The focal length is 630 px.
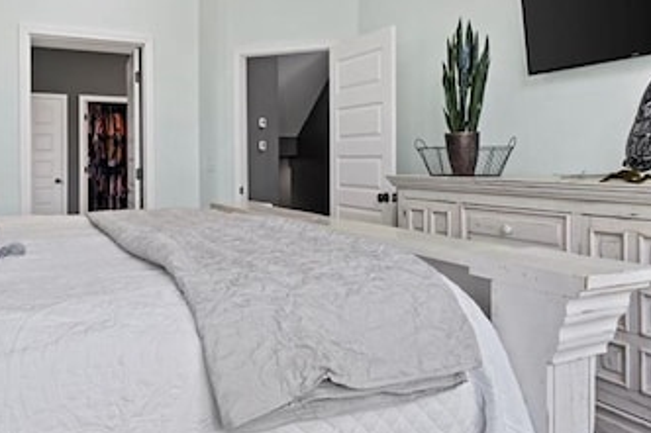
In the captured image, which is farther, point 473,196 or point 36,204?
point 36,204

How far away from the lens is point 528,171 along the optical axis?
10.2ft

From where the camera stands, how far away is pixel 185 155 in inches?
179

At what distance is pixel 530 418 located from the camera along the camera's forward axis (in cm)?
120

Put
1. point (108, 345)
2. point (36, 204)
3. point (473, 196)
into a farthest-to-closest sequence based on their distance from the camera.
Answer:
point (36, 204)
point (473, 196)
point (108, 345)

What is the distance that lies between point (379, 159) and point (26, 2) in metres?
2.43

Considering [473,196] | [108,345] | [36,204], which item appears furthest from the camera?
[36,204]

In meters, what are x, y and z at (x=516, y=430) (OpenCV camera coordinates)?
(0.33, 0.37, 1.13)

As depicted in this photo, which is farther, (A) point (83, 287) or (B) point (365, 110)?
(B) point (365, 110)

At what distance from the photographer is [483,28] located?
3384 millimetres

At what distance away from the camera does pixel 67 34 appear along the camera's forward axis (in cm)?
402

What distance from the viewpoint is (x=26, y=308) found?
943 mm

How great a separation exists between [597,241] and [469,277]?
82 cm

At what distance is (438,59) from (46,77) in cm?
497

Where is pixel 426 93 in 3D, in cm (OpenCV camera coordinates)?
(62, -77, 389)

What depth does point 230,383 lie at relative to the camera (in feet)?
2.99

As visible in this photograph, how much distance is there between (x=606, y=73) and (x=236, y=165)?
2.78 m

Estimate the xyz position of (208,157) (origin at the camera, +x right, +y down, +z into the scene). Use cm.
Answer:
(-88, -45, 473)

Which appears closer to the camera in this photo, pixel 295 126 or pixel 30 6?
pixel 30 6

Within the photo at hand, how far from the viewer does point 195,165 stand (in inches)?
181

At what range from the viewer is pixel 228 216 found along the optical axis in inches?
82.1

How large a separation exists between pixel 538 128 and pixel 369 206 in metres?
1.24

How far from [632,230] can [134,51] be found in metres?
3.57
